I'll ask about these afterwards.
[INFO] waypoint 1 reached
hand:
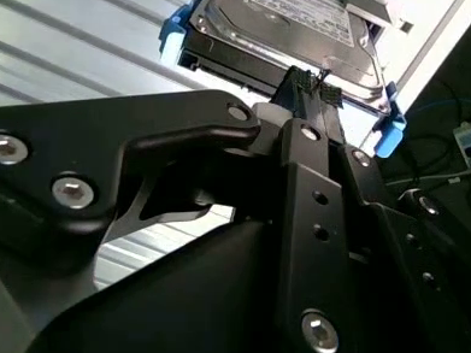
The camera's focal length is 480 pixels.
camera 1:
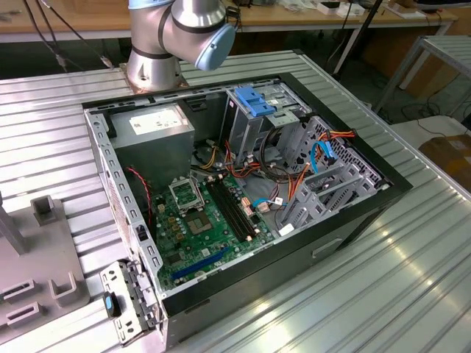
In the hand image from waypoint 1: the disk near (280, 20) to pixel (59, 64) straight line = 23.3 centimeters
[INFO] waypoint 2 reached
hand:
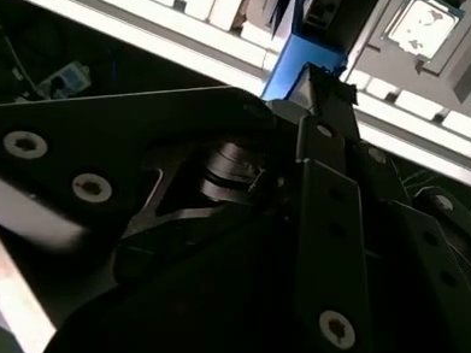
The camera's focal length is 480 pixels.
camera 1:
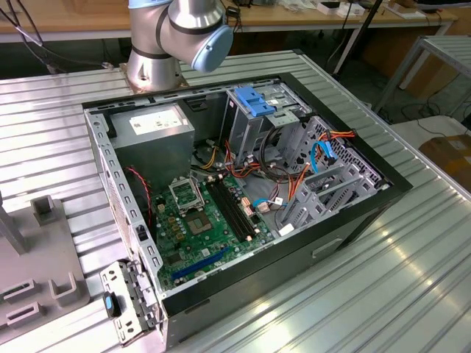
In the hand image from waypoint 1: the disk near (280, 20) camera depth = 23.3 centimeters
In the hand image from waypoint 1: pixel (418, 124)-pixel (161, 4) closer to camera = Pixel (161, 4)
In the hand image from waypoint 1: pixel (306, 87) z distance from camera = 15.5 centimeters
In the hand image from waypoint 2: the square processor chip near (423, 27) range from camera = 27.5 centimeters
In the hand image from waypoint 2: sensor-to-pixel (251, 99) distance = 11.9 centimeters
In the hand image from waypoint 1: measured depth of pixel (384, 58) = 35.4 centimeters
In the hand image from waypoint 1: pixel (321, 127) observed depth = 13.4 centimeters
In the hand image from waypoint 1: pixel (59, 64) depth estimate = 39.6 centimeters
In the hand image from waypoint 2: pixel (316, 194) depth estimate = 9.0 centimeters
